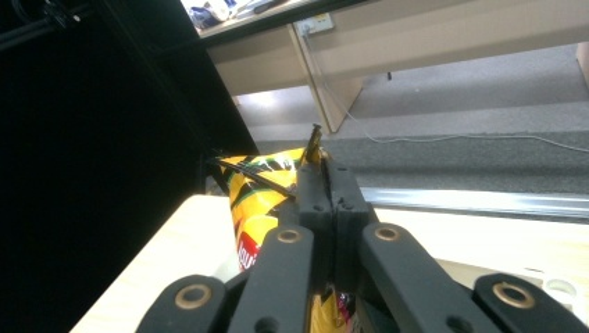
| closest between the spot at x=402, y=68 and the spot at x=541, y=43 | spot at x=541, y=43 |
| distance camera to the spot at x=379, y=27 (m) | 1.26 |
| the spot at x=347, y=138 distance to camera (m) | 1.67 |
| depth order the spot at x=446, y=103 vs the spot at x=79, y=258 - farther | spot at x=446, y=103 |
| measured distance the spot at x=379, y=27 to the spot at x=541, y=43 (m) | 0.58 |
